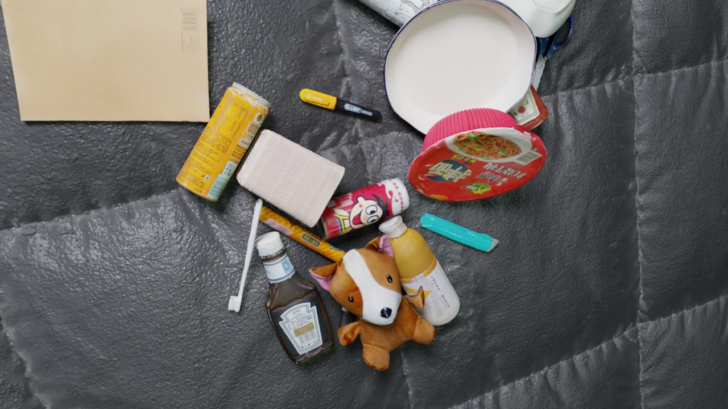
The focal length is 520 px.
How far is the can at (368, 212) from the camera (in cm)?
75.1
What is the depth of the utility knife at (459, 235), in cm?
84.5
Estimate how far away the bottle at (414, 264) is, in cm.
79.8
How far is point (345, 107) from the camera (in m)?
0.72
